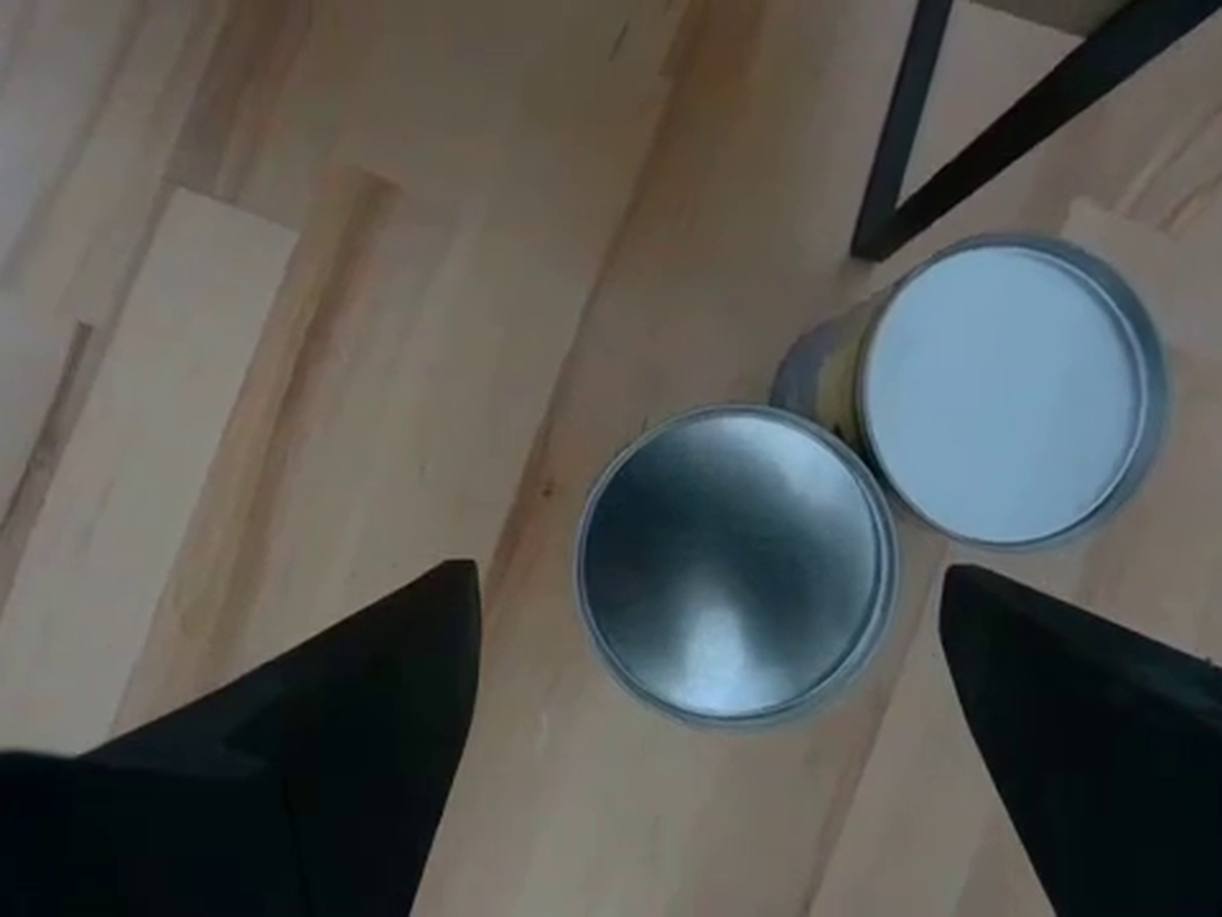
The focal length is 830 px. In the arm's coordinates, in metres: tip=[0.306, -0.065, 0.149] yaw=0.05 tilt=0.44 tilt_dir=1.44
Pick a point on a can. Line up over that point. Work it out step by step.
Can: at (739, 566)
Spot straight below the gripper: (676, 581)
Offset right in the image ~ 0.013 m
Offset up in the image ~ 0.003 m
Image right, in the arm's axes = (cos(yaw), sin(yaw)) = (cos(0.05), sin(0.05)) = (0.999, 0.050)
Image up, in the arm's axes = (-sin(yaw), cos(yaw)) = (-0.050, 0.999)
Move = offset right * image right + offset up * image up = 0.013 * (0.999, 0.050) + 0.003 * (-0.050, 0.999) = (0.013, 0.004) m
Target = tip + move = (0.306, -0.065) + (0.013, 0.004) = (0.319, -0.061) m
Length of the move = sqrt(0.013**2 + 0.004**2) = 0.014 m
Lined up already (within 0.02 m)? 0.014 < 0.02, so yes
